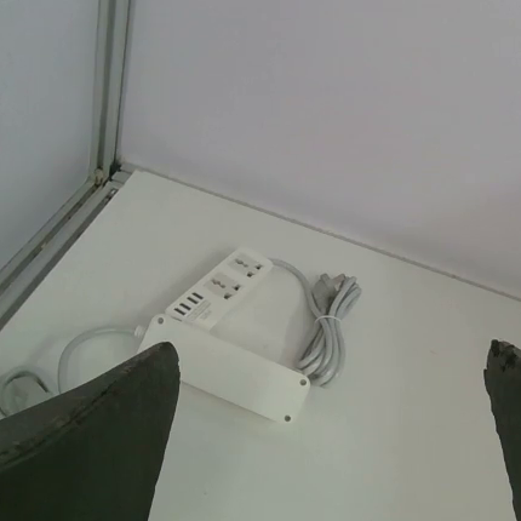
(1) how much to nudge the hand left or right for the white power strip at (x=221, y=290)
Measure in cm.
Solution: Close to 12.3 cm left.
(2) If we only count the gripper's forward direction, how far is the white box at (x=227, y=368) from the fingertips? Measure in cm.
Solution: Roughly 17.1 cm ahead of the tips.
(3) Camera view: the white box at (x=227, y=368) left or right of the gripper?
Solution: Left for the white box at (x=227, y=368).
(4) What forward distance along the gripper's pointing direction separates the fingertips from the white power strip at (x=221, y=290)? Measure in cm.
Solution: Approx. 28.0 cm.
